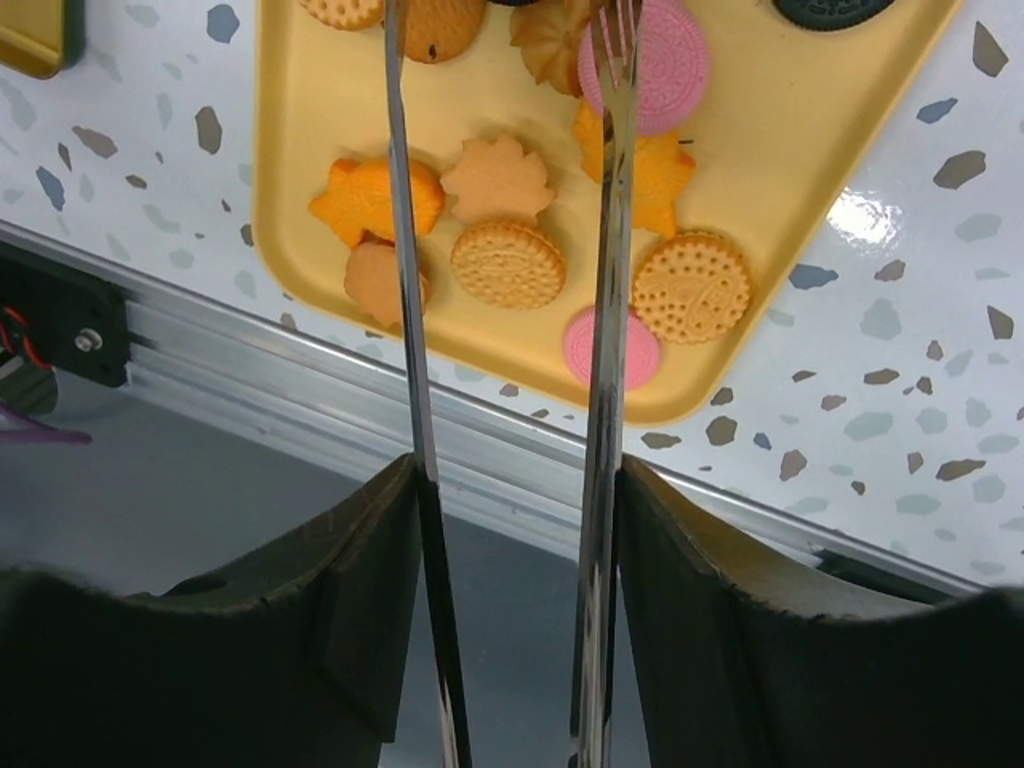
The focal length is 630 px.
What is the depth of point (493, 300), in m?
0.28
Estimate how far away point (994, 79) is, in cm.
20.5
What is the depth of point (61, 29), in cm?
24.7
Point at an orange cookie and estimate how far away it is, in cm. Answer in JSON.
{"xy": [692, 287], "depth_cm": 25.4}
